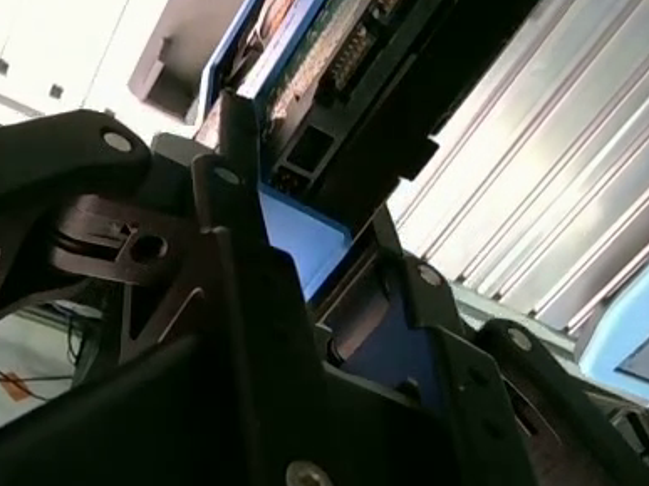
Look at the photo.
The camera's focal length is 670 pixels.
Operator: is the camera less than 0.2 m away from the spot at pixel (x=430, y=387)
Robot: Yes
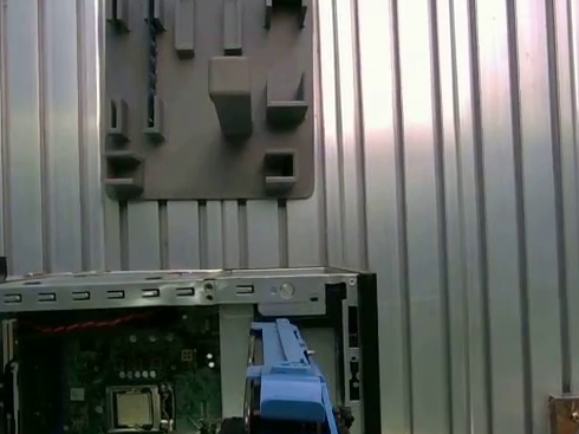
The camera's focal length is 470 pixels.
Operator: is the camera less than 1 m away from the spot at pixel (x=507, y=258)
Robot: Yes
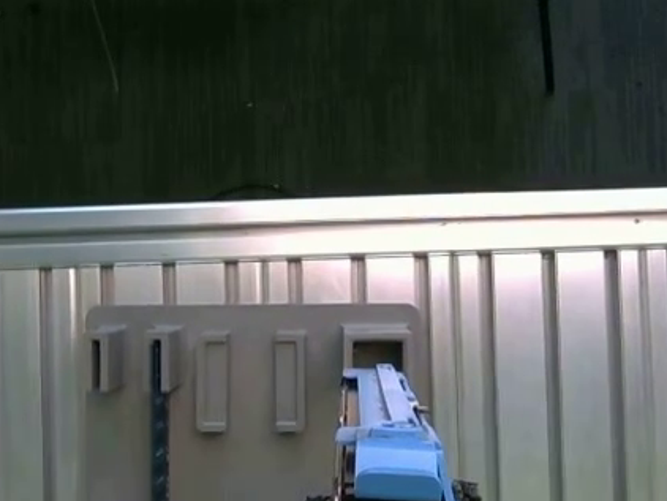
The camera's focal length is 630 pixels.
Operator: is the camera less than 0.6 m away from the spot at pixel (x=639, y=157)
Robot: No
